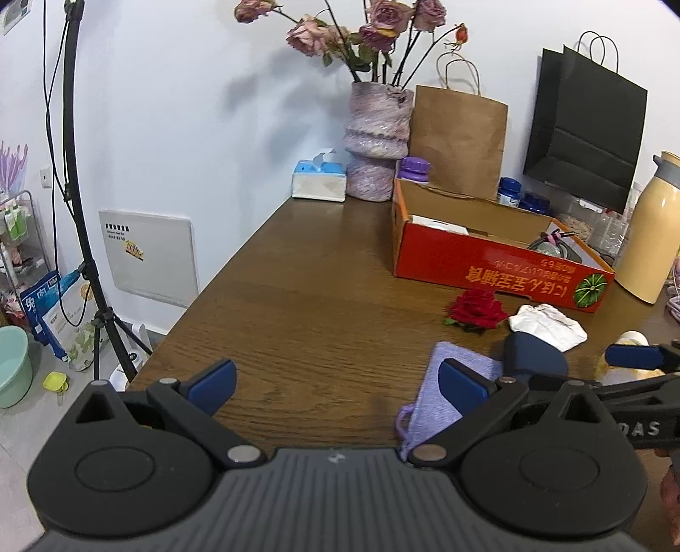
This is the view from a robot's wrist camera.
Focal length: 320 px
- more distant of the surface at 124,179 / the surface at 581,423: the surface at 124,179
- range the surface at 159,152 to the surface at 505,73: 91 cm
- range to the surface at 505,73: 52 cm
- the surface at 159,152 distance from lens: 74 cm
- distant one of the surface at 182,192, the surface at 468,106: the surface at 182,192
